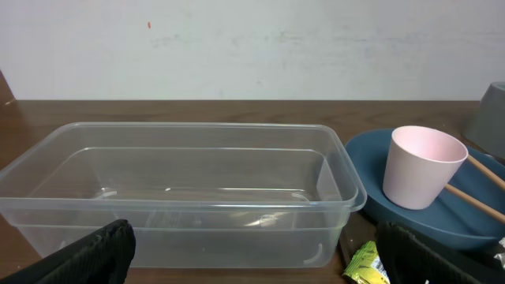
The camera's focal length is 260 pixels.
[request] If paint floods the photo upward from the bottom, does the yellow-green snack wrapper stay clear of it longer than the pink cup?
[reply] No
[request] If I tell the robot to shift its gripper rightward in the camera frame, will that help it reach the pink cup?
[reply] Yes
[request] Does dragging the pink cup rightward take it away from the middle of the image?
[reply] Yes
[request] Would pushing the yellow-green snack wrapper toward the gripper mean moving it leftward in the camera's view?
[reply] Yes
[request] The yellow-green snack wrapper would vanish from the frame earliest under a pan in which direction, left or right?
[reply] Left
